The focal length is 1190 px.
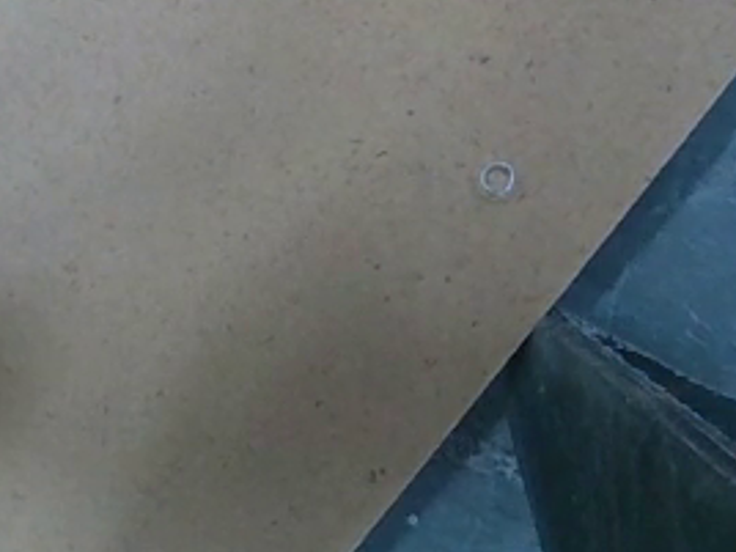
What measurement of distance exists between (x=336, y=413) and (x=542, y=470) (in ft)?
0.095

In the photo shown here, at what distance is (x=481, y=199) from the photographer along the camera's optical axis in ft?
0.509

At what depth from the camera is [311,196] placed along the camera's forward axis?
15.3cm

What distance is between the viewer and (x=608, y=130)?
156 millimetres

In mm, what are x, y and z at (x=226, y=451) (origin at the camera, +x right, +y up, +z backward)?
(-19, -23, -157)

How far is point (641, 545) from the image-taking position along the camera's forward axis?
0.113 metres

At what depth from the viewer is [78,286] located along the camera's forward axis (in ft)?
0.501

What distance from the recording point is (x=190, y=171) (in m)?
0.152

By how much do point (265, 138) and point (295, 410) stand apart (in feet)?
0.117

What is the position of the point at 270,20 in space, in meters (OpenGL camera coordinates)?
(-0.013, 0.033, -0.150)

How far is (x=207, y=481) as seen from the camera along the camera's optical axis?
15.8 centimetres

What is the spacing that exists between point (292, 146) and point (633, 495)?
62 millimetres

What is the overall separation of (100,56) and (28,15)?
0.011 meters

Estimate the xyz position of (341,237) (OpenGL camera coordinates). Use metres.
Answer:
(-0.004, 0.005, -0.154)

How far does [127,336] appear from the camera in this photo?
0.506 feet

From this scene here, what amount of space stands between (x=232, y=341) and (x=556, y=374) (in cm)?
4.3

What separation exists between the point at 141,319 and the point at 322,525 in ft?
0.119

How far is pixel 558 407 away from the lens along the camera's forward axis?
0.135m
